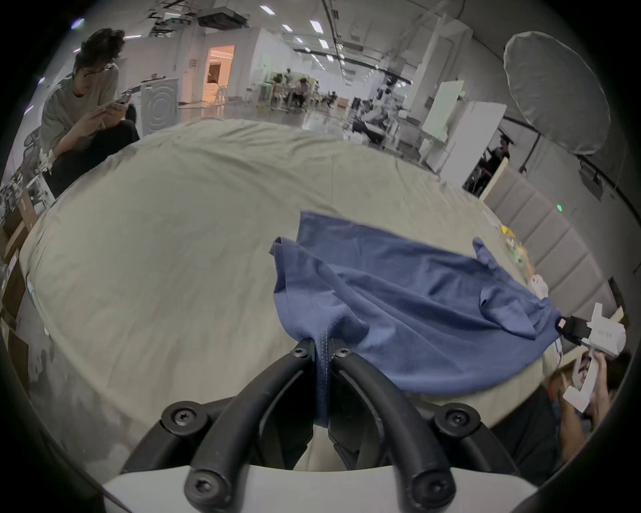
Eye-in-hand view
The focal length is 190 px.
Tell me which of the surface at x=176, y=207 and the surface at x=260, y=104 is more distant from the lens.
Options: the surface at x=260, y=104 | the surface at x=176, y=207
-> the surface at x=260, y=104
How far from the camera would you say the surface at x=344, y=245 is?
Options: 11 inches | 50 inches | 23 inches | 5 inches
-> 11 inches
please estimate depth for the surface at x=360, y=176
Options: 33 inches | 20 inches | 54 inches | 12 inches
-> 20 inches
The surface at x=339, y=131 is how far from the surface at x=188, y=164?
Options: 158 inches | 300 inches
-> 158 inches
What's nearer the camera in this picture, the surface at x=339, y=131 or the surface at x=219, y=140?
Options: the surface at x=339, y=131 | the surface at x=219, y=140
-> the surface at x=219, y=140
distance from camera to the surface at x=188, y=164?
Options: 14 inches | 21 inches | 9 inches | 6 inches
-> 14 inches
